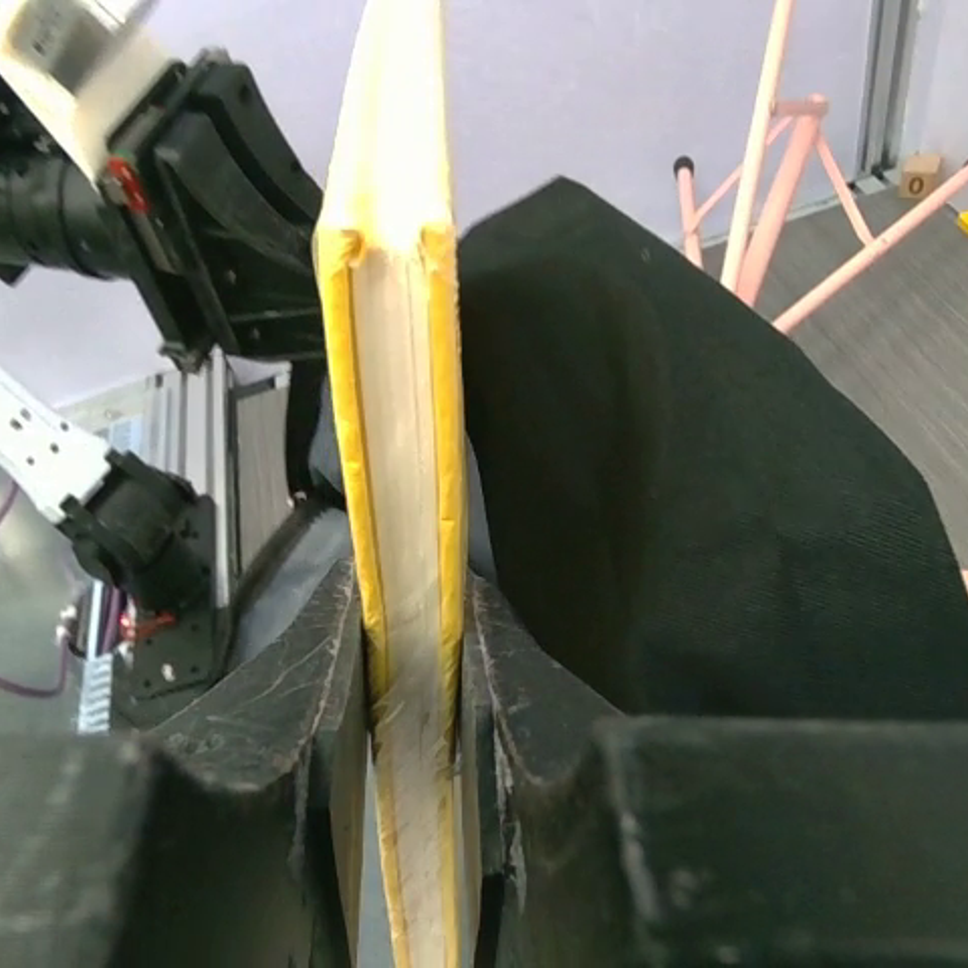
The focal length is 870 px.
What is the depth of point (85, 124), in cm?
27.3
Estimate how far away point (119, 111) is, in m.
0.281
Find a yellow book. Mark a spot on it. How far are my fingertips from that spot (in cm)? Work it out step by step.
Where the fingertips would meet: pixel (416, 586), depth ≈ 14.9 cm
Yellow book: pixel (384, 226), depth ≈ 8.2 cm
Forward = object depth − fingertip depth = 8.2 − 14.9 = -6.7 cm
Right of the fingertips ≈ -0.2 cm
Down from the fingertips ≈ -4.1 cm
Straight-line distance = √(forward² + right² + down²) = √((-6.7)² + (-0.2)² + (-4.1)²) = 7.9 cm
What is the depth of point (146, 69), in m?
0.285
